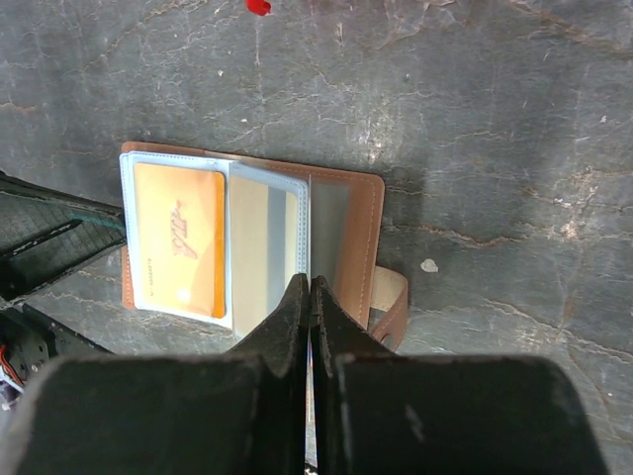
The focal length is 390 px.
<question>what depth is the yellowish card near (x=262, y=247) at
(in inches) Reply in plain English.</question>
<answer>The distance between the lens and the yellowish card near (x=262, y=247) is 8 in.</answer>
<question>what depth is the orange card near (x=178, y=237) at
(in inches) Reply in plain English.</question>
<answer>The distance between the lens and the orange card near (x=178, y=237) is 8 in.</answer>
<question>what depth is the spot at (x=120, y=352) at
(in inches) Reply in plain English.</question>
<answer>The distance between the lens and the spot at (x=120, y=352) is 12 in.</answer>
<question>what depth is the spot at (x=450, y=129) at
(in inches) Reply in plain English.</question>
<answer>The distance between the lens and the spot at (x=450, y=129) is 6 in.</answer>
